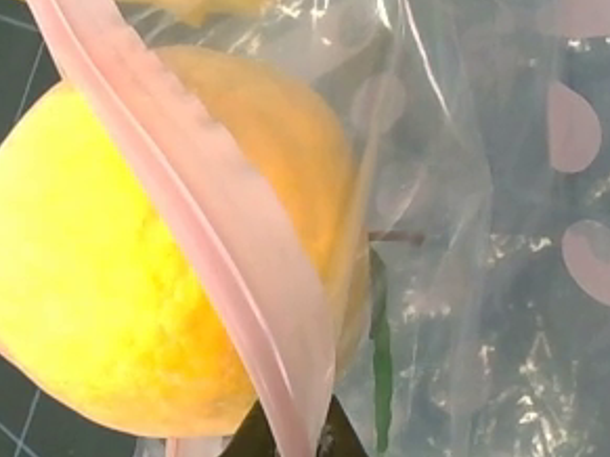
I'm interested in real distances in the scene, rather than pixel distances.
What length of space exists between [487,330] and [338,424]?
18.5 centimetres

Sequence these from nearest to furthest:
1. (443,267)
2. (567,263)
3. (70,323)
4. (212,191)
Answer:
(212,191)
(70,323)
(567,263)
(443,267)

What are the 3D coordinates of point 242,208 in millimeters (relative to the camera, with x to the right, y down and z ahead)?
(-9, -3, 113)

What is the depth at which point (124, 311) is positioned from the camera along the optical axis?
0.433 feet

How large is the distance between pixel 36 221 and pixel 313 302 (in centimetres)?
5.4

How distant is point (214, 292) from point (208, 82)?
0.159 ft

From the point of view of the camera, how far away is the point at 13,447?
17.56 inches

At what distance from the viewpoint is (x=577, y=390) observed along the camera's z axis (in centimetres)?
27.3

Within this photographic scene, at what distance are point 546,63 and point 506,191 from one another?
0.048 m

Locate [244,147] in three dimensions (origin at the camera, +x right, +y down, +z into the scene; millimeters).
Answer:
(-9, -12, 131)

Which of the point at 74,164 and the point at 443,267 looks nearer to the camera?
the point at 74,164

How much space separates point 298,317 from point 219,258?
0.53 inches

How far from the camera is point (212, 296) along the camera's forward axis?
0.346 feet

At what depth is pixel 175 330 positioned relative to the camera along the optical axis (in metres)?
0.131

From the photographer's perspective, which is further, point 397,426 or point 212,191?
point 397,426

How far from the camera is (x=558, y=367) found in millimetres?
278

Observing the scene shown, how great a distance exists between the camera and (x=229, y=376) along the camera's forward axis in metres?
0.134

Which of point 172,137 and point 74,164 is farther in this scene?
point 74,164

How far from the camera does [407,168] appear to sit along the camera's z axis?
12.40 inches

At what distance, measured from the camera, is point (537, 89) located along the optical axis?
0.989 ft

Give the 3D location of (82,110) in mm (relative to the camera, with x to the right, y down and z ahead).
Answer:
(-38, -20, 142)

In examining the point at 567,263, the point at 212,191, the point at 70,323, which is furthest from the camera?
the point at 567,263
